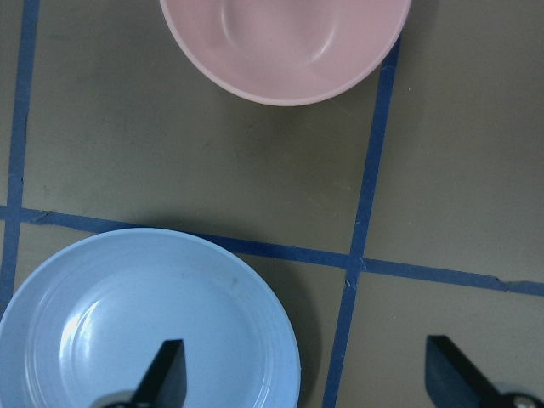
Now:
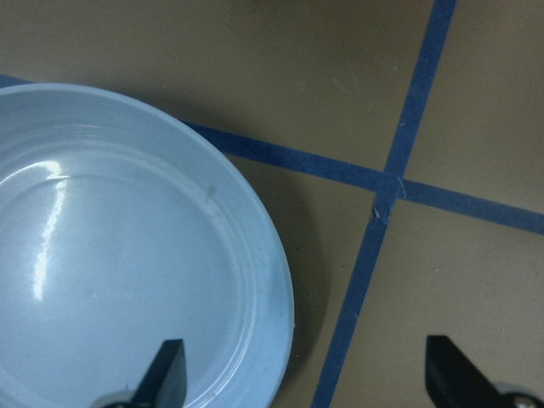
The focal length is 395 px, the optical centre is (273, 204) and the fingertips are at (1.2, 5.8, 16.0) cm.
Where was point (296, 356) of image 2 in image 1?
[304, 391]
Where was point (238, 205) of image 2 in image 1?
[253, 289]
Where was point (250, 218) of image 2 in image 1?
[262, 297]
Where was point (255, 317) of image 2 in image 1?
[272, 365]
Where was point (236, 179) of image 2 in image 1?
[250, 273]
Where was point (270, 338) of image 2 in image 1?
[285, 379]
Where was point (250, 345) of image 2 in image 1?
[271, 385]
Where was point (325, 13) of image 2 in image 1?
[299, 157]
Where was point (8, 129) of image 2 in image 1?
[94, 257]
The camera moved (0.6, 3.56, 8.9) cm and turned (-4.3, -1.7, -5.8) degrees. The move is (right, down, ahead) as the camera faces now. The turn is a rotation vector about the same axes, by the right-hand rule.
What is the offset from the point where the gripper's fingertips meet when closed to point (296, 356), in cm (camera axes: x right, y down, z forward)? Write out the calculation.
Same point in image 1: (304, 391)
Lens distortion: small
With the camera's turn undone = (304, 391) rotated by (4.3, 1.7, 5.8) degrees = (298, 359)
Shift in y = 359 - 356 = 3 px, too small to triangulate
Depth by eye ≈ 20.8 cm
Right of the camera = (x - centre x) · depth / focal length = (296 - 273) · 20.8 / 395 = 1.2 cm
Down from the camera = (y - centre y) · depth / focal length = (356 - 204) · 20.8 / 395 = 8.0 cm
Offset = (right, down, depth) - fingertips = (1.2, 8.0, 20.8) - (1.2, 5.8, 16.0) = (0.0, 2.2, 4.8) cm
Between the fingers? no
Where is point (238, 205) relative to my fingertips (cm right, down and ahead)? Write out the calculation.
Same point in image 1: (253, 289)
Lens distortion: small
With the camera's turn undone = (253, 289) rotated by (4.3, 1.7, 5.8) degrees = (258, 257)
Shift in y = 257 - 205 = 52 px
Pixels from centre = 257 - 204 = 53 px
Depth = (focal length · move down - pixels from centre · move ahead) / shift = (395 · 3.56 - 53 · 8.9) / 52 = (1406.2 - 471.7) / 52 = 934.5 / 52 = 18.0 cm
Right of the camera = (x - centre x) · depth / focal length = (238 - 273) · 18.0 / 395 = -1.6 cm
Down from the camera = (y - centre y) · depth / focal length = (205 - 204) · 18.0 / 395 = 0.0 cm
Offset = (right, down, depth) - fingertips = (-1.6, 0.0, 18.0) - (1.2, 5.8, 16.0) = (-2.8, -5.8, 2.0) cm
Between the fingers? no
